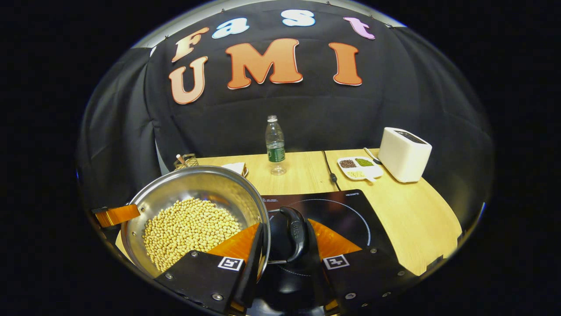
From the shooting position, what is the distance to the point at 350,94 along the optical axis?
53.4 cm

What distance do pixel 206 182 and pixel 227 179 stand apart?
0.053 m

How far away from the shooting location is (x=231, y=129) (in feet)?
2.170

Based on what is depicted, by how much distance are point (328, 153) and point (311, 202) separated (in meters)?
0.374

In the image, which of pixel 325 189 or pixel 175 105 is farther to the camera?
pixel 175 105

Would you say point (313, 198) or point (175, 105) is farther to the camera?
point (175, 105)

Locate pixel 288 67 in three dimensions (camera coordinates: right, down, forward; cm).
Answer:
(3.3, -47.5, 49.0)

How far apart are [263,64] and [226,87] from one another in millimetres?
215

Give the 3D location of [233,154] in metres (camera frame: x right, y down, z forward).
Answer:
(-0.259, -0.045, 0.737)

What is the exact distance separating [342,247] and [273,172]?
0.426 metres

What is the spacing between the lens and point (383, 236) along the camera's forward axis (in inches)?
6.47

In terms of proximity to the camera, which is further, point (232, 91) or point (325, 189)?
point (232, 91)

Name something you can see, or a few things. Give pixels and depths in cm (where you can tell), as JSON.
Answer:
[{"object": "black induction cooktop", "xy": [337, 211], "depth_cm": 25.3}, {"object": "white toaster", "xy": [404, 153]}, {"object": "black cable", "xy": [331, 174]}, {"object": "pot", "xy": [192, 188], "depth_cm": 22.3}, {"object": "water bottle", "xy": [275, 144]}]

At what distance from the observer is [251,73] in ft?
1.668

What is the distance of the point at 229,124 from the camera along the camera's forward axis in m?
0.648

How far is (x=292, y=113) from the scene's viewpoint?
61.2 cm

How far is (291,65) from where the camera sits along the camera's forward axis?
483 millimetres

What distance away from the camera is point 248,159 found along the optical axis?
0.631 m
